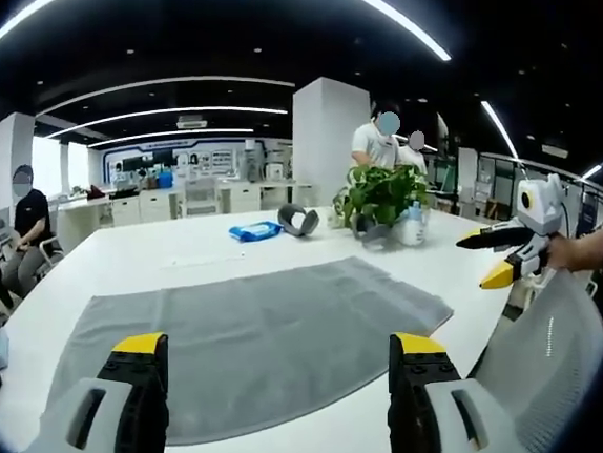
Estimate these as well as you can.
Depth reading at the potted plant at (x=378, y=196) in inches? 29.9 inches
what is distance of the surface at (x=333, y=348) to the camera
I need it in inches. 11.3 inches
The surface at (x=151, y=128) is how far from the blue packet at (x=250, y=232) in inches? 250.2 inches
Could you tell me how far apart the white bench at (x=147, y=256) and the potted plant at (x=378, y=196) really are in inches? 31.5 inches
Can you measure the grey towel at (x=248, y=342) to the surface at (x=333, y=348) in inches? 5.0 inches
